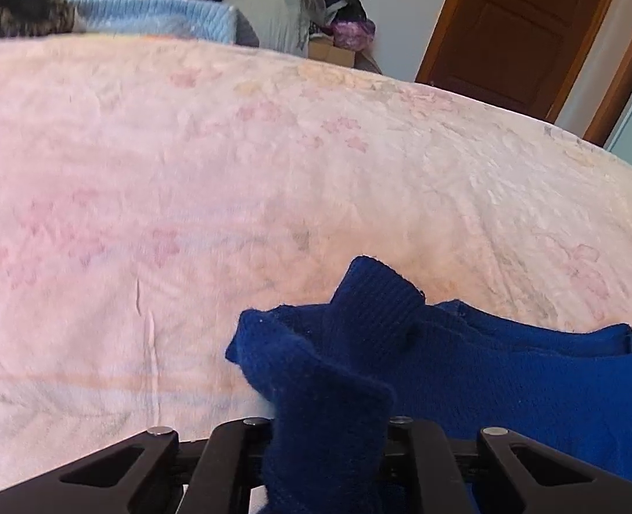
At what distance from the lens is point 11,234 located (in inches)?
8.28

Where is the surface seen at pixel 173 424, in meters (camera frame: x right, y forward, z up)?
(-0.058, 0.162, -0.067)

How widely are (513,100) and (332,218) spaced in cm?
241.6

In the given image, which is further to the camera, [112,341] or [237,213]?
[237,213]

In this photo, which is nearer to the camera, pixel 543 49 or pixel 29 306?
pixel 29 306

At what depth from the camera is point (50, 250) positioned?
0.210 meters

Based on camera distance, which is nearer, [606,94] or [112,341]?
[112,341]

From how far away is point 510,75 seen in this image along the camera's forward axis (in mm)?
2138

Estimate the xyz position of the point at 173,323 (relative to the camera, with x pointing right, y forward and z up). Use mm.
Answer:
(-68, 198, -31)

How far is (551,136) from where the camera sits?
577mm

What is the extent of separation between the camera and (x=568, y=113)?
218.5 cm

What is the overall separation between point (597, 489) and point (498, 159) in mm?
450

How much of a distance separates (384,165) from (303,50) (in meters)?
1.547

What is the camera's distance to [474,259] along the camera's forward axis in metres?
0.299

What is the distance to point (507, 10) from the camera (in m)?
1.891

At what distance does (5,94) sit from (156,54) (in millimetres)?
191

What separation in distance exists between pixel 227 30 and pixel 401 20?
1.663m

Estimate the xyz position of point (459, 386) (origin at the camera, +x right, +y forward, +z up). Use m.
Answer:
(0.065, 0.183, -0.058)

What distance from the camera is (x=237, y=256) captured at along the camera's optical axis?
0.243 m

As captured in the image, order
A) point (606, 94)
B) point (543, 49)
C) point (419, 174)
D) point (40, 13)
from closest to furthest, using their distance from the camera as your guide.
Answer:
point (419, 174) → point (40, 13) → point (606, 94) → point (543, 49)

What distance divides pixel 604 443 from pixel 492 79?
2.415 metres

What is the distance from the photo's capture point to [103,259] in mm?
216

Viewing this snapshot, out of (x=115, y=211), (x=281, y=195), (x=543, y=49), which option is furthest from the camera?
(x=543, y=49)
